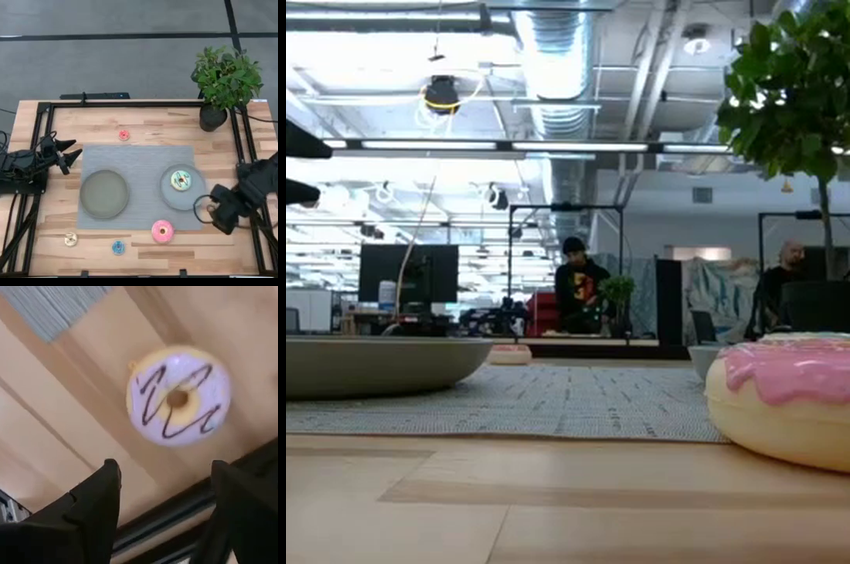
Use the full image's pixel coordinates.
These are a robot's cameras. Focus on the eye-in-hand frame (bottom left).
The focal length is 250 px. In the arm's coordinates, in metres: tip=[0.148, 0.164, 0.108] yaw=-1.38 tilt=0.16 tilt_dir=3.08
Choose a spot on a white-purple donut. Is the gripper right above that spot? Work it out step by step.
White-purple donut: at (178, 395)
Going straight down, the gripper lands at: (162, 388)
Offset right in the picture ≈ 0.014 m
Offset up in the picture ≈ -0.010 m
Picture right, in the arm's axes = (cos(yaw), sin(yaw)) = (cos(-1.38), sin(-1.38)) = (0.190, -0.982)
Picture up, in the arm's axes = (-sin(yaw), cos(yaw)) = (0.982, 0.190)
Move = offset right × picture right + offset up × picture up = 0.014 × (0.190, -0.982) + (-0.010) × (0.982, 0.190) = (-0.007, -0.016) m
New position = tip + move = (0.148, 0.164) + (-0.007, -0.016) = (0.141, 0.148) m
Length of the move = √((-0.007)² + (-0.016)²) = 0.017 m
Lined up (within 0.02 m)? 0.017 < 0.02, so yes
